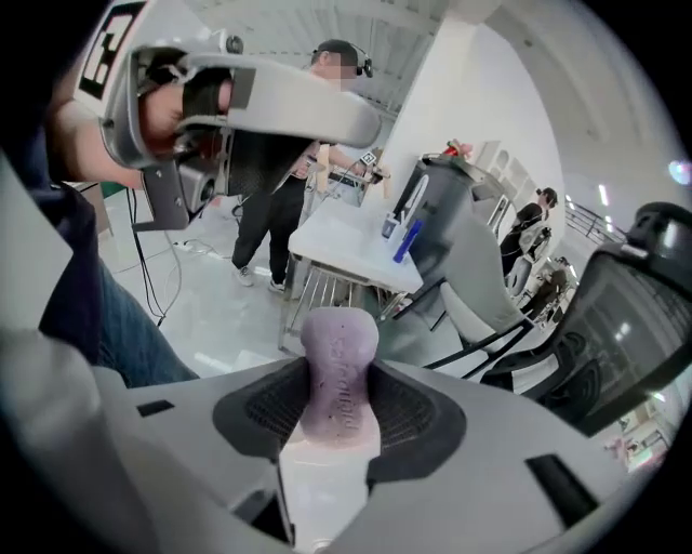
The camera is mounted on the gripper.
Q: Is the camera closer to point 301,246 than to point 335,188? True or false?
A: True.
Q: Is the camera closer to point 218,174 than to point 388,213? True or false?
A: True.
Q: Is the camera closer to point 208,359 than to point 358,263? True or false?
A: False.
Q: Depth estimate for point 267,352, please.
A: 89.1 cm.
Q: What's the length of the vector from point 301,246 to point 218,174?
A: 39.2 cm.
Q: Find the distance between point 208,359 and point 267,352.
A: 35.5 cm.
